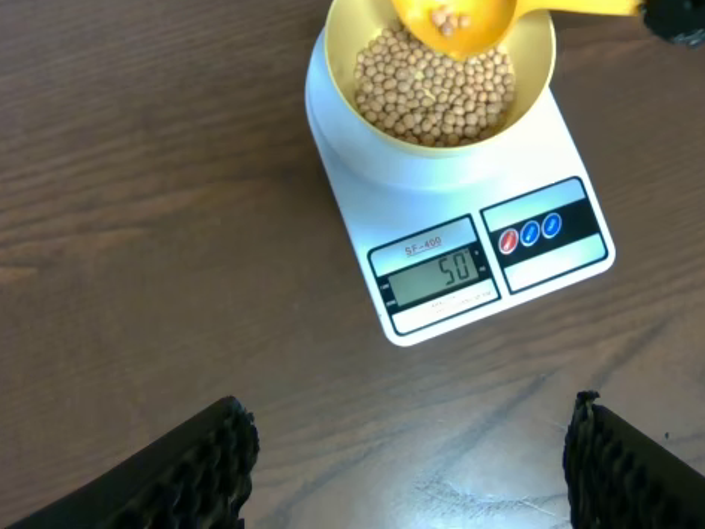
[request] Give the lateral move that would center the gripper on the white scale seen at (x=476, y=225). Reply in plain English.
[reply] Should be 3.7 centimetres right.
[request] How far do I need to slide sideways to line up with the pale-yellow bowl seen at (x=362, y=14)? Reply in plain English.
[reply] 2.9 centimetres left, roughly.
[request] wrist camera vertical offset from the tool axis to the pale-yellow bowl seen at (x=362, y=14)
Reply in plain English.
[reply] I'd say 7.8 centimetres up.
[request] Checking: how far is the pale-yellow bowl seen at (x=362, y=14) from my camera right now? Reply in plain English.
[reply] Maybe 26.5 centimetres.
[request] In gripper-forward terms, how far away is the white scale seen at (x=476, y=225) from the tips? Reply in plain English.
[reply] The white scale seen at (x=476, y=225): 20.4 centimetres.
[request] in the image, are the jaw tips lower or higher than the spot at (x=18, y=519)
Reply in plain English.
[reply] In the image, the jaw tips appear higher than the spot at (x=18, y=519).
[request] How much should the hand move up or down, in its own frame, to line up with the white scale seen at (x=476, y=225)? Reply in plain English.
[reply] Move 3.8 centimetres down.
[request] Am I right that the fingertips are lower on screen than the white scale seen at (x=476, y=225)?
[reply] Yes.
